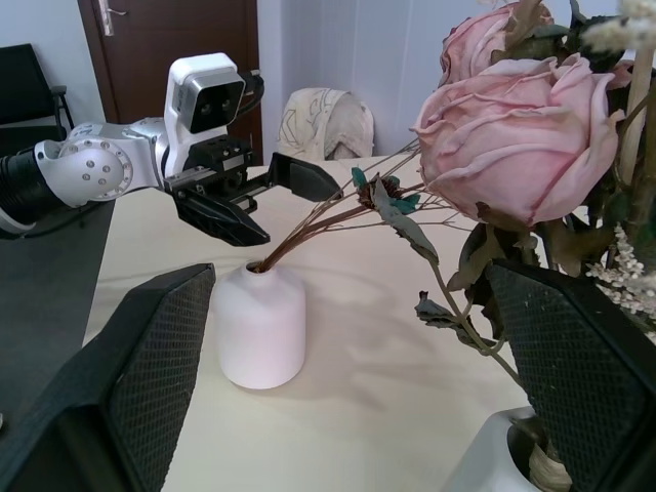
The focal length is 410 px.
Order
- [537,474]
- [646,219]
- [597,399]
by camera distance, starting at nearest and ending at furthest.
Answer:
[597,399] < [646,219] < [537,474]

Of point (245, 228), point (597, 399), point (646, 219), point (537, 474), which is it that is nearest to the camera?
point (597, 399)

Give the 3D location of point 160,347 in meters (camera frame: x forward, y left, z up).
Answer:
(0.069, 0.028, -0.017)

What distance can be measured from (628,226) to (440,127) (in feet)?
0.169

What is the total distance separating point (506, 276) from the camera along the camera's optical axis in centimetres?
9.5

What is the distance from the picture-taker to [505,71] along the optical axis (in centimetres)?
10.7

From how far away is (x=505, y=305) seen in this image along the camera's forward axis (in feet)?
0.315

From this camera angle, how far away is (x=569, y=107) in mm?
95

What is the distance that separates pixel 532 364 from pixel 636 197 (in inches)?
1.90

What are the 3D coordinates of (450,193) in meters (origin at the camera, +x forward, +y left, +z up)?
(0.106, -0.033, 0.014)

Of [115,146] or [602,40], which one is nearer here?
[602,40]

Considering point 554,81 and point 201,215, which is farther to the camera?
point 201,215

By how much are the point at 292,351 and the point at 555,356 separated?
0.269 metres

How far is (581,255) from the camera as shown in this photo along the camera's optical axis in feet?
0.345

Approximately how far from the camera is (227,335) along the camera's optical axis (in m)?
0.320

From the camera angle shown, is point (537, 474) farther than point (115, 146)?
No

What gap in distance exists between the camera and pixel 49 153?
31.9cm

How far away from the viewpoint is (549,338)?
77mm

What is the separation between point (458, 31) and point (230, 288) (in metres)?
0.235

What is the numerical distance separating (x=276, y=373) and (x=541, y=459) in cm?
22.0

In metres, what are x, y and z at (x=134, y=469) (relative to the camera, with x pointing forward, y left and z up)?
(0.060, 0.028, -0.034)

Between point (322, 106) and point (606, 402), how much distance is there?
3.712 ft

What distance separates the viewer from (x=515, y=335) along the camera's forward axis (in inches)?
3.58
